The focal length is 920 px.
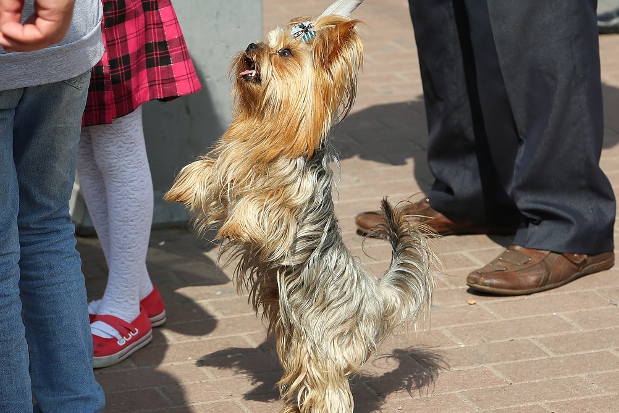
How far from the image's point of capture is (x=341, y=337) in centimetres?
285

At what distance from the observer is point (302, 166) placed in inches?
105

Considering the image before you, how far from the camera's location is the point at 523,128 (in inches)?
157

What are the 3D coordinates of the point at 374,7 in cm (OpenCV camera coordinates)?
(59, -180, 830)

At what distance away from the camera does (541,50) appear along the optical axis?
3843mm

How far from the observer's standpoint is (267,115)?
2.60 m

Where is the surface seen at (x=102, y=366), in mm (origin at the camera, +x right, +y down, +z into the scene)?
(-768, 595, 3412)

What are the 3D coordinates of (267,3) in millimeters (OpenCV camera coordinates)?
(-369, -1801, 8147)

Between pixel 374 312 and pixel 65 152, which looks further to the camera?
pixel 374 312

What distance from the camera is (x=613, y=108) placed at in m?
5.98

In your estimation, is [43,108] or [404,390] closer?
[43,108]

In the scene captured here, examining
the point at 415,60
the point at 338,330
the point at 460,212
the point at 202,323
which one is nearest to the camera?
the point at 338,330

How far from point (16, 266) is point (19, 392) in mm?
338

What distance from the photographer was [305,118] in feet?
8.44

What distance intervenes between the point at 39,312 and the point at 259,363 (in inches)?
42.6

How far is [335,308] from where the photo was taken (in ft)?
9.26

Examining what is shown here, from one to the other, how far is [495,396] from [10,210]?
1779 mm

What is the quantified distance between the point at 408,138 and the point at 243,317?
225 centimetres

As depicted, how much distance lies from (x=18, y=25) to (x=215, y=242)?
8.64 feet

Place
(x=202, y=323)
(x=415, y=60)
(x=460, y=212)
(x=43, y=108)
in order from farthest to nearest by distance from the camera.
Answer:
(x=415, y=60)
(x=460, y=212)
(x=202, y=323)
(x=43, y=108)

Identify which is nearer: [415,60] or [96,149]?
[96,149]

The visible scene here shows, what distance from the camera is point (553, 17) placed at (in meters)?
3.81

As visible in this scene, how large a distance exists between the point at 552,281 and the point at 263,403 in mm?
1473
